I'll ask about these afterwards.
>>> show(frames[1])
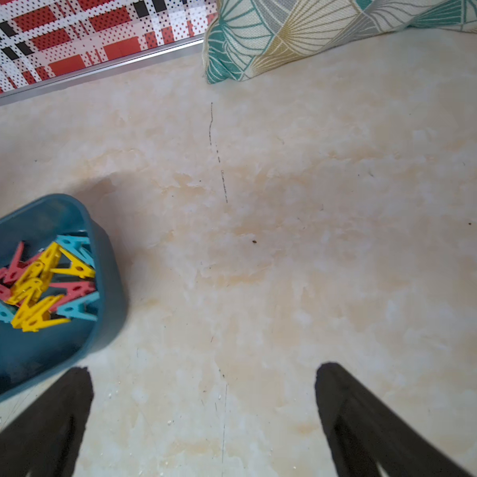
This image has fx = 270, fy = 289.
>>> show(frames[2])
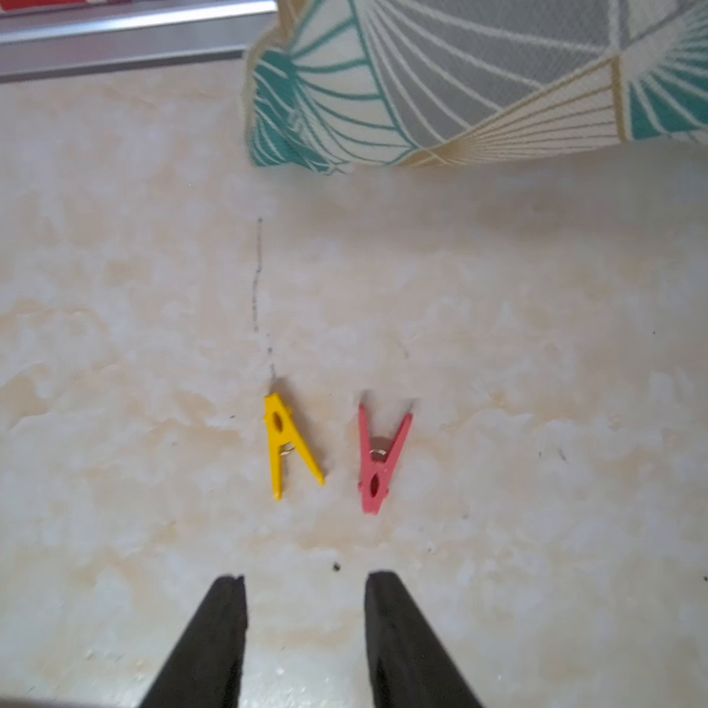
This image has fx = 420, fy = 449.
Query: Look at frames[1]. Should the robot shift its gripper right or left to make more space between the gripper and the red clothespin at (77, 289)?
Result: Right.
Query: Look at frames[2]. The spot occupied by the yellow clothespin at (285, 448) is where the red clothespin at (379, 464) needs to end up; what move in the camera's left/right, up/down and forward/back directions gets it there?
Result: 5.2 centimeters left, 0.6 centimeters up and 1.2 centimeters forward.
